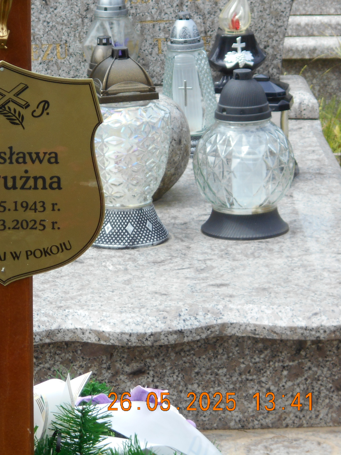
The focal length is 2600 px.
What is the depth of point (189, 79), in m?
5.017
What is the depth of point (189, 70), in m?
5.017
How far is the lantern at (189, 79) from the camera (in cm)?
507.2
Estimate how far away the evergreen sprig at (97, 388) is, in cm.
360.0
